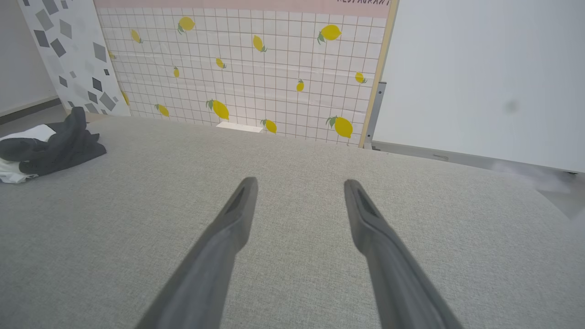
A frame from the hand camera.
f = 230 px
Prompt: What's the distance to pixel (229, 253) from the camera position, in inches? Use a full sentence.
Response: Pixel (229, 253) appears at a camera distance of 3.1 in.

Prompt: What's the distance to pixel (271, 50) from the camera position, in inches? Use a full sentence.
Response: Pixel (271, 50) appears at a camera distance of 35.1 in.

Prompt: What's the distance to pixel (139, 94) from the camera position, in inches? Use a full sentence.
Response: Pixel (139, 94) appears at a camera distance of 45.1 in.

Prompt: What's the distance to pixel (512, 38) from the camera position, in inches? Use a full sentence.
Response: Pixel (512, 38) appears at a camera distance of 33.2 in.

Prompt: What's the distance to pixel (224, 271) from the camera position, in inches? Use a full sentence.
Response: Pixel (224, 271) appears at a camera distance of 2.9 in.

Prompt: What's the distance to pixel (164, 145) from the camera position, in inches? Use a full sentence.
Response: Pixel (164, 145) appears at a camera distance of 17.8 in.

